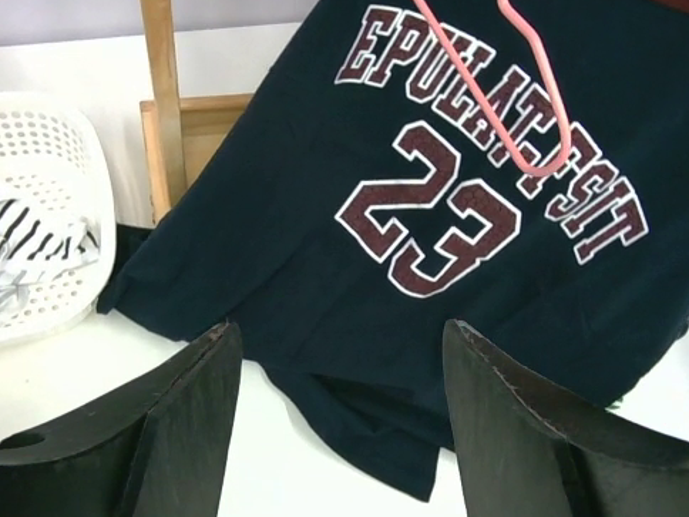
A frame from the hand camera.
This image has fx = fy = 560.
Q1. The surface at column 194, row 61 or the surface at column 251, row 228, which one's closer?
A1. surface at column 251, row 228

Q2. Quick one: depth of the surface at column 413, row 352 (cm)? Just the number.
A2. 50.2

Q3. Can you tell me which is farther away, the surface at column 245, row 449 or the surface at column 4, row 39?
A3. surface at column 4, row 39

